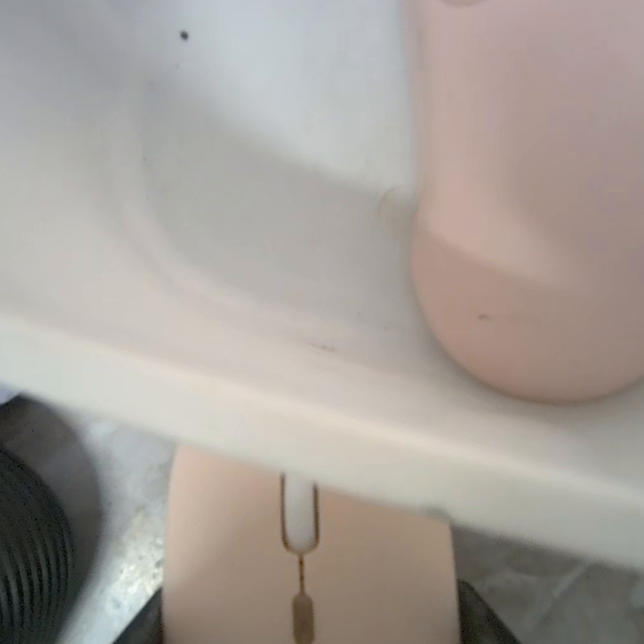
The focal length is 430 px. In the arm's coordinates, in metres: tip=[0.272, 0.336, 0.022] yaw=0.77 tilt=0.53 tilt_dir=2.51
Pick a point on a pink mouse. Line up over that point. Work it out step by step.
Pink mouse: at (310, 613)
Spot straight below the gripper: (317, 609)
Gap right in the image ≈ 0.001 m
Gap up in the image ≈ 0.009 m
Image right, in the arm's axes = (cos(yaw), sin(yaw)) = (cos(0.77), sin(0.77)) = (0.718, 0.696)
Image up, in the arm's axes = (-sin(yaw), cos(yaw)) = (-0.696, 0.718)
Move = gap right × image right + gap up × image up = 0.001 × (0.718, 0.696) + 0.009 × (-0.696, 0.718) = (-0.006, 0.007) m
Target = tip + move = (0.272, 0.336) + (-0.006, 0.007) = (0.266, 0.343) m
Length of the move = √((-0.006)² + 0.007²) = 0.009 m
Lined up before the move (within 0.02 m)? 0.009 < 0.02, so yes
